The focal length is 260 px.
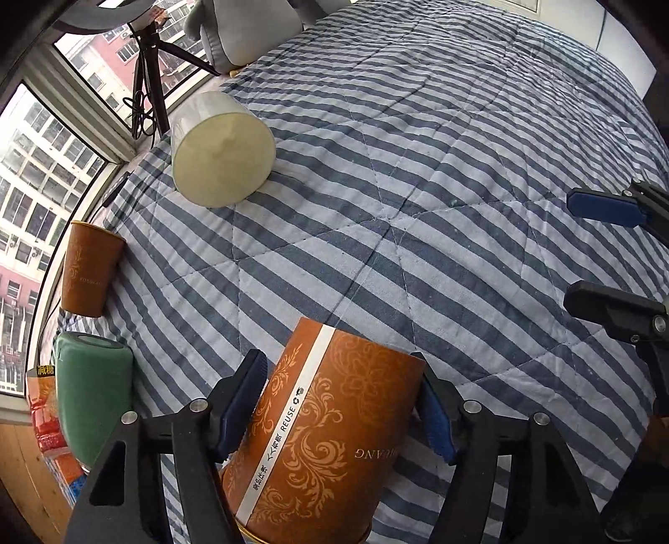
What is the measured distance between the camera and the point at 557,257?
0.125 m

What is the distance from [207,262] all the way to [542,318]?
227mm

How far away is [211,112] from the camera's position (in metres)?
0.118

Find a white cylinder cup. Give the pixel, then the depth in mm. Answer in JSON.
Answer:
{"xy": [221, 150], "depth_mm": 134}

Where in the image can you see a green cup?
(90, 401)

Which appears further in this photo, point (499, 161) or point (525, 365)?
point (499, 161)

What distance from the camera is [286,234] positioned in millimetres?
164

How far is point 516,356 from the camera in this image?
11.5 centimetres

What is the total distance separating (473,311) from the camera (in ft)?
0.418

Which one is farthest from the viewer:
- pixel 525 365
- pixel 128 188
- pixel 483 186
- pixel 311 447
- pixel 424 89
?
pixel 128 188

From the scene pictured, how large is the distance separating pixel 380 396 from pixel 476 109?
247 mm

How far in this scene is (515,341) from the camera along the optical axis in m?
0.117

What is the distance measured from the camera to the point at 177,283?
0.560 ft

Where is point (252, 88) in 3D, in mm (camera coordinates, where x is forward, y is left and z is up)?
(237, 103, 243)

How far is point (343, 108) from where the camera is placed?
190 mm

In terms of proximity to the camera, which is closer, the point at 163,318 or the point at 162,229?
the point at 163,318

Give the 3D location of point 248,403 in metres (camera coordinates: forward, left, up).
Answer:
(0.085, 0.033, -0.044)

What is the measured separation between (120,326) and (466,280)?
11.00 inches

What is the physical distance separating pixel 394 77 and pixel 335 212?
0.182m
